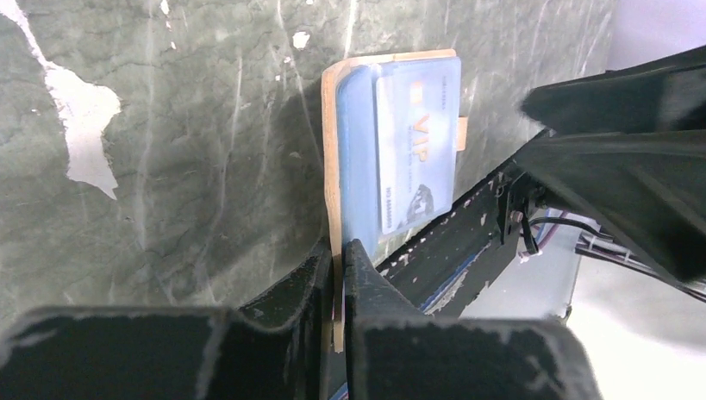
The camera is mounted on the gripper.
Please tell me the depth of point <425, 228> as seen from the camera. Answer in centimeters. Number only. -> 26.2
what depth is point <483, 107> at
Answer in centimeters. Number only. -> 27.4
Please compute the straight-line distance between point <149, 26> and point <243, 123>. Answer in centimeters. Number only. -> 4.3
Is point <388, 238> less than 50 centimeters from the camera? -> yep
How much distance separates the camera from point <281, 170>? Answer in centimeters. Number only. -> 16.0
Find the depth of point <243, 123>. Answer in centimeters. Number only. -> 14.1
